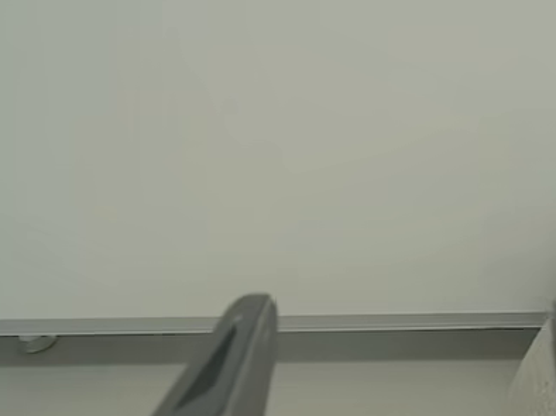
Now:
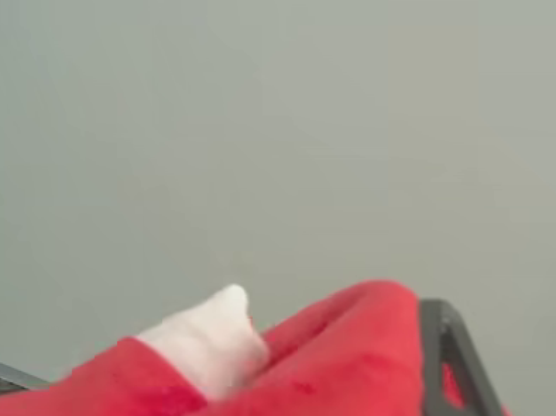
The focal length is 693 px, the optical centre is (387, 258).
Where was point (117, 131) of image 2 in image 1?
out of view
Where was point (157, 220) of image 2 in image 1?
out of view
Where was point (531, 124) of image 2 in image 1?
out of view
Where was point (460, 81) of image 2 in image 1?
out of view
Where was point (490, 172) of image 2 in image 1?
out of view
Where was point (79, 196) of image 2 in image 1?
out of view
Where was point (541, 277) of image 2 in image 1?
out of view
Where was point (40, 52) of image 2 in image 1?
out of view
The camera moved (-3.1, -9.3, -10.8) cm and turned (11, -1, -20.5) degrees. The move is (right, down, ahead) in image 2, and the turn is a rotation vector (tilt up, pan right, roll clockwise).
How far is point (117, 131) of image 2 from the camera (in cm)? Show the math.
Same point in image 1: out of view, so can't triangulate
Estimated depth ≈ 58.4 cm
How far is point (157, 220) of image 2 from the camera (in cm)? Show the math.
Same point in image 1: out of view, so can't triangulate
Estimated depth ≈ 61.1 cm
